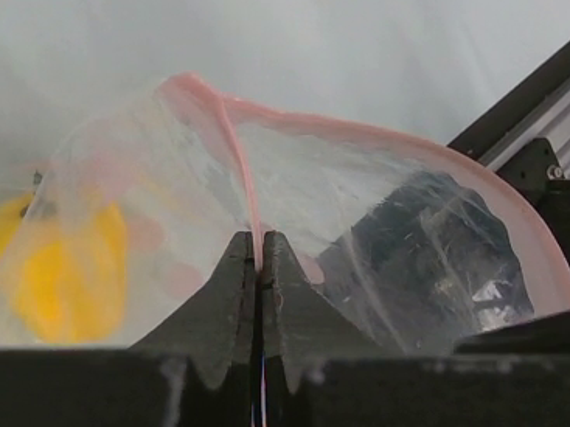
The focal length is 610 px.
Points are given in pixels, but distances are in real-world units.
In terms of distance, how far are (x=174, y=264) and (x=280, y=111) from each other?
138 mm

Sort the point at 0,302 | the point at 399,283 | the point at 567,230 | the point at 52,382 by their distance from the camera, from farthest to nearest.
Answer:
the point at 399,283 → the point at 567,230 → the point at 0,302 → the point at 52,382

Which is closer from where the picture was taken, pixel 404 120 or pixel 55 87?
pixel 55 87

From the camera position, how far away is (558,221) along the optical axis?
17.87 inches

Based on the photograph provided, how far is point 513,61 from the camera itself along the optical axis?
1.891 ft

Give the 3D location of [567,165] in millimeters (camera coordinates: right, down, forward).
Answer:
(281, -49, 609)

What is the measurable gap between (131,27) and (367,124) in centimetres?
20.4

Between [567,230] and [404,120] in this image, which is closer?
[567,230]

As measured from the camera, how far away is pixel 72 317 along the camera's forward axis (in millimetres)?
372

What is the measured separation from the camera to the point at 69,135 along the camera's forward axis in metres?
0.377

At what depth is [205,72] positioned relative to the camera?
16.56 inches

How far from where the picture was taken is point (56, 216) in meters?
0.369

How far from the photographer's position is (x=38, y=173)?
0.370 m

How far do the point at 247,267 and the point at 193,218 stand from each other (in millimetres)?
302

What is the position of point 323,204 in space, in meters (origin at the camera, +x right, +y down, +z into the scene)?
(0.030, -0.009, 0.477)

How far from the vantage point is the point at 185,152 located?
0.414m

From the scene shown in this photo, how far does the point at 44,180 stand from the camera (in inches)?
14.50

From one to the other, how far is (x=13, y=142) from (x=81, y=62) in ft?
0.217

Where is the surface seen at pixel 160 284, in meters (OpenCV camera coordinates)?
(-0.082, 0.046, 0.401)

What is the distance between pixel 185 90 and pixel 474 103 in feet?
0.920

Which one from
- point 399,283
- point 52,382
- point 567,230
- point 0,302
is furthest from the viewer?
point 399,283

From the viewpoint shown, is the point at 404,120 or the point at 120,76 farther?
the point at 404,120

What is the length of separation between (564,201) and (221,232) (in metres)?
0.251
